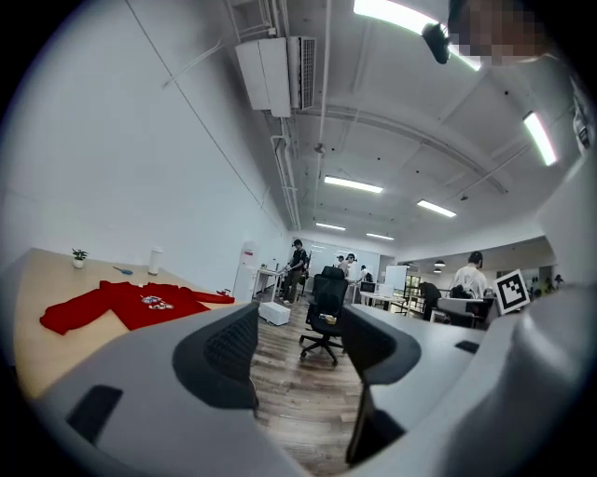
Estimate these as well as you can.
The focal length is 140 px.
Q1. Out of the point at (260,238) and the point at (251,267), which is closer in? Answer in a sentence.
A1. Of the point at (260,238) and the point at (251,267), the one in front from the camera's view is the point at (251,267).

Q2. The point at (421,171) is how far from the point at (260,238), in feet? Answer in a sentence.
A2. A string stretched from the point at (260,238) to the point at (421,171) would measure 14.1 ft.

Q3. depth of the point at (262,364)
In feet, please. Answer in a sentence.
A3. The estimated depth of the point at (262,364) from the camera is 3.6 ft.

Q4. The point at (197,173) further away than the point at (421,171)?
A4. No.

